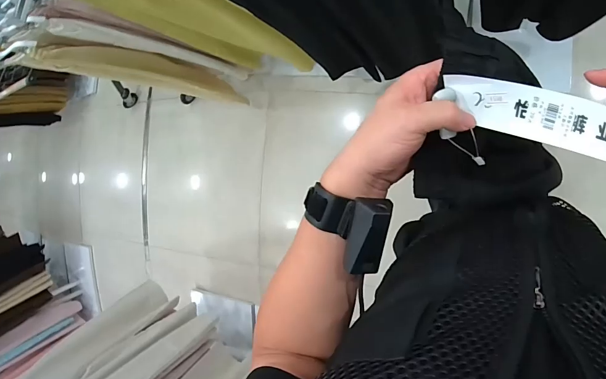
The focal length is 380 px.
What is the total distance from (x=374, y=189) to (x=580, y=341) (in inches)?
8.53

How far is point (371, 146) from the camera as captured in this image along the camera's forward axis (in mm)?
308

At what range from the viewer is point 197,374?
1.283 metres

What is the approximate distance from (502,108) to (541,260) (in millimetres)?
130

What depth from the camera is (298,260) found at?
1.200 feet

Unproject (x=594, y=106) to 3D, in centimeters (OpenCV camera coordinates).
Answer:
(22.1, -7.9, 23.2)

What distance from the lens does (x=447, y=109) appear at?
0.912 feet

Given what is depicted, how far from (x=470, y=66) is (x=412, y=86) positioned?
0.051m

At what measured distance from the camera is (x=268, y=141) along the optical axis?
5.469 ft

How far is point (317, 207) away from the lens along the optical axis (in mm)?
346

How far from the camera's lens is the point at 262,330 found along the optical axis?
0.384m

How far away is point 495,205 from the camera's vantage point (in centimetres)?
33.3

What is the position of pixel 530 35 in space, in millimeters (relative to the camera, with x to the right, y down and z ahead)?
(790, -631, 1176)

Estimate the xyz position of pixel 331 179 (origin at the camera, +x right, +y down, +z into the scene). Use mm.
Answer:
(25, -9, 341)

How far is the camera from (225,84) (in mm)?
1641
